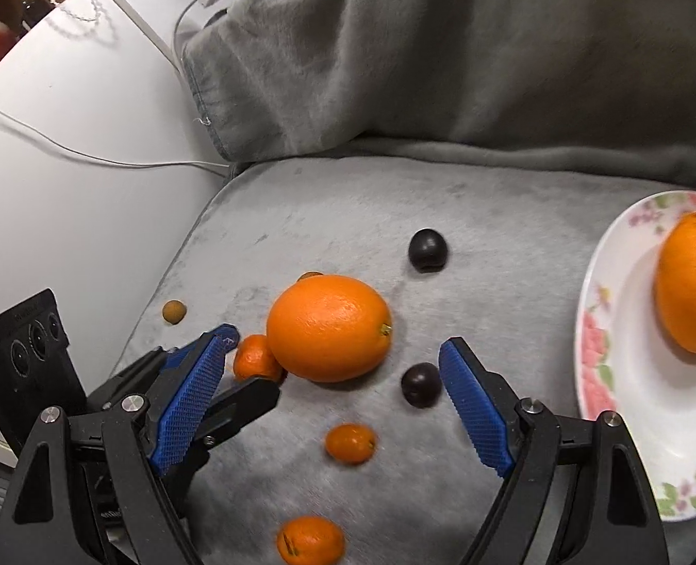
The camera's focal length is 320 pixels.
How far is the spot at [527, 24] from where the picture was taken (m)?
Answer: About 0.115 meters.
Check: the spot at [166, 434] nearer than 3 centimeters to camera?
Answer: Nope.
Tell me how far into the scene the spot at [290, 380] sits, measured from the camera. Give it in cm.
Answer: About 21.8 centimeters.
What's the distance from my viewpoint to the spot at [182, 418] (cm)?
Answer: About 7.3 centimeters.
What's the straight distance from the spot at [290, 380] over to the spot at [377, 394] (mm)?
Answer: About 68 millimeters.
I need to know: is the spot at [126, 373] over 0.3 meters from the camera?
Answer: Nope.
